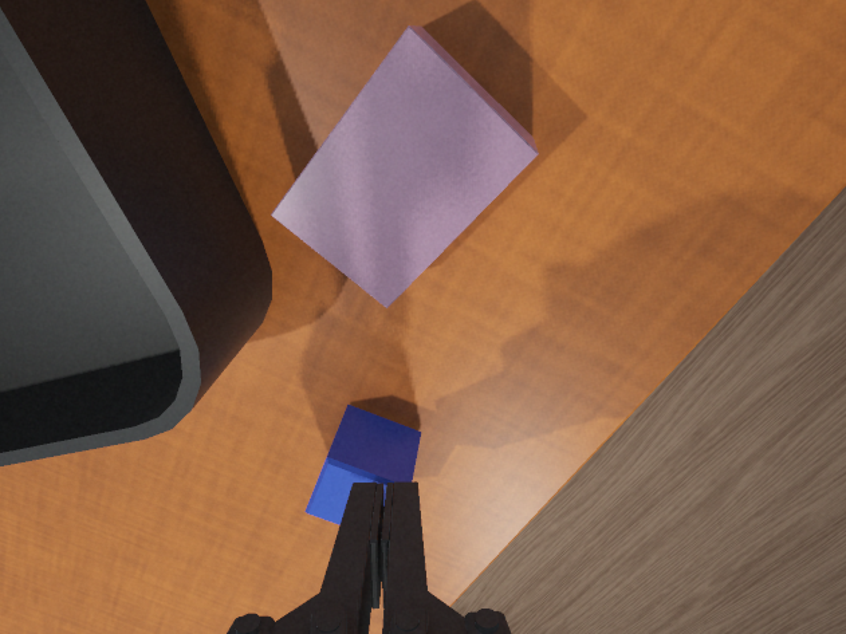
1. In a straight line, how far is the block at column 405, row 169 from the fingertips (centimetres)? Round it. Answer in JSON.
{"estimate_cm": 10}
2. how do i move the hand so it points straight at the block at column 362, row 460, left/right and up/down
(in centimetres) Round it. Answer in JSON. Positive means right and up.
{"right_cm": -1, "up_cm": 1}
3. How much should the hand move in the plane perpendicular to the gripper's axis to point right at the spot at column 201, row 166 (centimetres)? Round it. Answer in JSON. Count right and up as positive.
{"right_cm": -5, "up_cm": 10}
4. Give the up/down error between the gripper's forward axis and the spot at column 605, row 398, measured in the wrist camera view. (in centimetres) Round it. Answer in JSON. Count up as positive.
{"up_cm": 3}
5. Which way should I jog the tool to line it up with the spot at column 605, row 398, left or right? Answer in JSON.
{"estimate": "right"}
6. Does the spot at column 653, row 262 lie left or right of the jaws? Answer in JSON.
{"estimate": "right"}
7. How far should the end effector advance along its axis to be level with the block at column 362, row 460 (centimetres)? Round it. Answer in JSON.
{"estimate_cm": 1}
